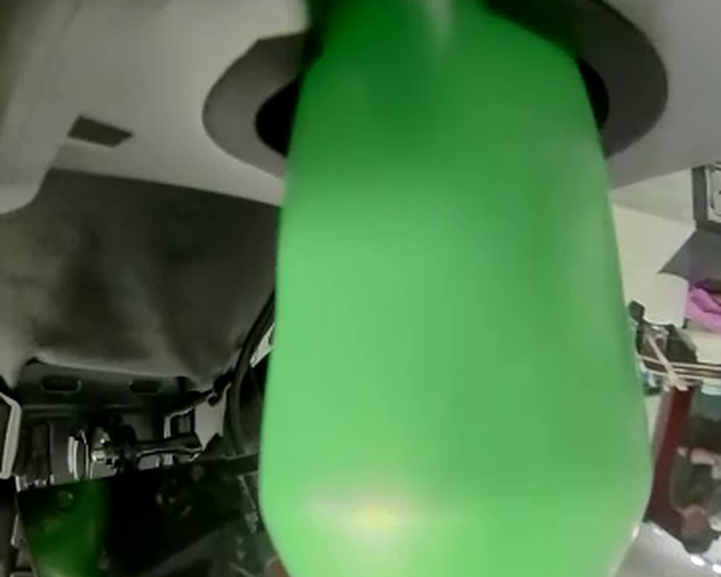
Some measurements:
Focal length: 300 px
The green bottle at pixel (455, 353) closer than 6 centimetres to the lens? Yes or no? Yes
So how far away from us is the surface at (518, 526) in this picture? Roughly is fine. Close to 3 centimetres.
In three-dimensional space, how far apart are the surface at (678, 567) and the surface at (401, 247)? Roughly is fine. Looks like 281 centimetres.
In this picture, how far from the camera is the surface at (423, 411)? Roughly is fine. About 4 centimetres from the camera.
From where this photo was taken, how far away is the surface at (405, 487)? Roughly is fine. I'd estimate 4 centimetres.
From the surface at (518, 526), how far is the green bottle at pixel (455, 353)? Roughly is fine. I'd say 3 centimetres.
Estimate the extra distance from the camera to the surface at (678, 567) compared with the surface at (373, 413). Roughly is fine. Around 65 centimetres deeper.
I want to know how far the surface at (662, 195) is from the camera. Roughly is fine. I'd estimate 39 centimetres.
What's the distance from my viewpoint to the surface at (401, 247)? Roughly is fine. Maybe 5 centimetres.
